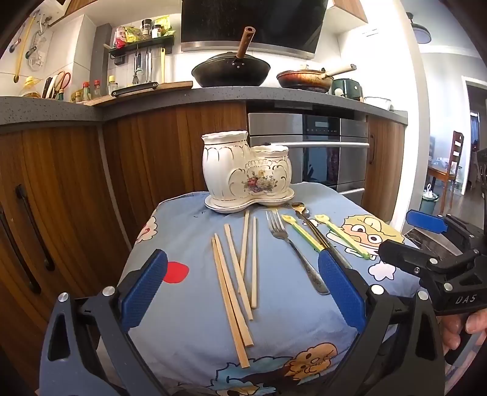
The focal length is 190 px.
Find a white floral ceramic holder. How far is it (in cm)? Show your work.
Location: (242, 176)
Endpoints: (203, 173), (291, 167)
Size in pixels = √((291 - 203)² + (173 - 167)²) = 88 px
Actual size ≈ 16.4 cm
Depth = focal length · actual size / size in pixels = 190 · 16.4 / 88 = 35.4 cm
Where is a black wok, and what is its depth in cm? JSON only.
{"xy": [229, 69], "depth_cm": 60.3}
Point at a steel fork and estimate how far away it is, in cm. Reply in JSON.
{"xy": [276, 227], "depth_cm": 30.3}
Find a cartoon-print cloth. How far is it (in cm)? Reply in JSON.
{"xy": [301, 336], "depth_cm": 12.5}
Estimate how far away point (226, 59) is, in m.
0.57
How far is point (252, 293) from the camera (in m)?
0.18
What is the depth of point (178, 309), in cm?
15.8
